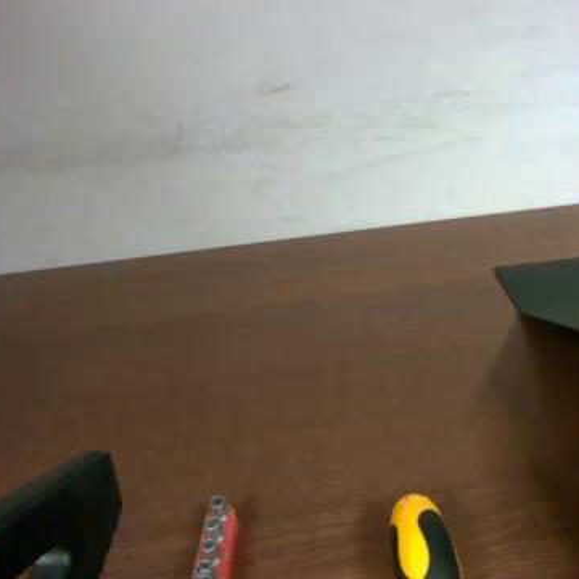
What do the fingertips have to move, sideways, up/down and forward/back, to reach the screwdriver near (415, 547) (meters)? 0.022 m right, 0.136 m down, 0.090 m forward.
